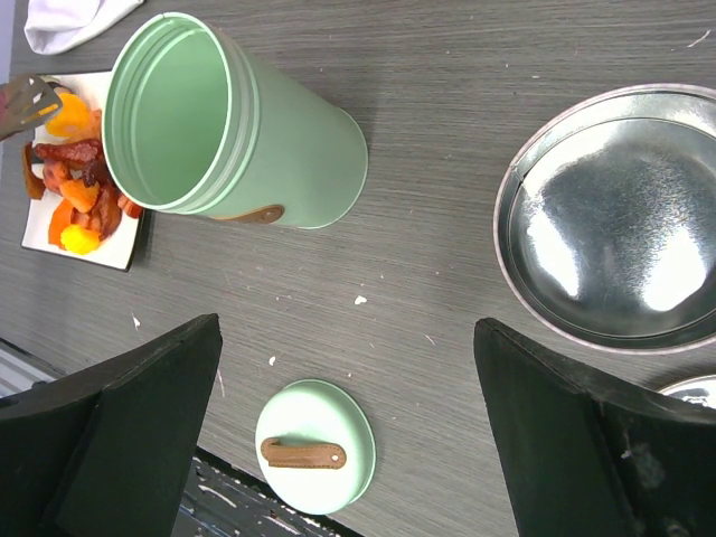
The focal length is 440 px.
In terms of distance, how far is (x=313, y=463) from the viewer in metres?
0.344

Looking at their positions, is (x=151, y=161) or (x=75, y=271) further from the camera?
(x=75, y=271)

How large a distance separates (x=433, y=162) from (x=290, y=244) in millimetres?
142

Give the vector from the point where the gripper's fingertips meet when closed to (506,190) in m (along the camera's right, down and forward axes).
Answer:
(0.089, -0.065, 0.099)

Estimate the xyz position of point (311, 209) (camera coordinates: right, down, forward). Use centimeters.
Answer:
(-2.9, -4.6, 32.0)

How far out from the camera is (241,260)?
0.415m

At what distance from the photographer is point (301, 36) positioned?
0.378m

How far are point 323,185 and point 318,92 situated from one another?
113 mm

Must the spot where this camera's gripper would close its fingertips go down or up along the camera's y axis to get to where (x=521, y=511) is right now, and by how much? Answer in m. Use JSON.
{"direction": "down", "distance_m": 0.042}

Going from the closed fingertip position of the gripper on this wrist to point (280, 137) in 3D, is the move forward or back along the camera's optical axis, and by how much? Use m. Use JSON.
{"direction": "forward", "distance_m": 0.100}

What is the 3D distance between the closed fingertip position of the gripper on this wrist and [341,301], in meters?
0.216

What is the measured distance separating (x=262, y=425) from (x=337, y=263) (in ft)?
0.504

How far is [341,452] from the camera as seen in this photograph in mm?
338

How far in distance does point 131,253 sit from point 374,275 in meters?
0.267

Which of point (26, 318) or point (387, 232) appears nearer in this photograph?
point (387, 232)

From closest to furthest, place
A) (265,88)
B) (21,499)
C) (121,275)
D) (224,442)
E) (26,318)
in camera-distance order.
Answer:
(21,499) → (265,88) → (224,442) → (121,275) → (26,318)

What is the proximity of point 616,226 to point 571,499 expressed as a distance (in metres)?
0.233

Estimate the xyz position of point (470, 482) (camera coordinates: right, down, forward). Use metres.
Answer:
(0.087, 0.153, 0.319)

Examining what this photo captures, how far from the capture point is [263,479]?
0.408 meters

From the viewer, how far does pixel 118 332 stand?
50.2cm

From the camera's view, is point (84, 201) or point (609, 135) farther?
point (84, 201)

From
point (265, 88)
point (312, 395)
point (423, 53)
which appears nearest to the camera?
point (265, 88)

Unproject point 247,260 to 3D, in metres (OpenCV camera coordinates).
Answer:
(-0.098, -0.012, 0.411)

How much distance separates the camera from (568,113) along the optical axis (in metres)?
0.231

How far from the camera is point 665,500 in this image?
6.2 centimetres

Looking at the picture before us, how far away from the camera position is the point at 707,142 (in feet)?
0.803

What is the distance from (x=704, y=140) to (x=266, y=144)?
24.5 centimetres
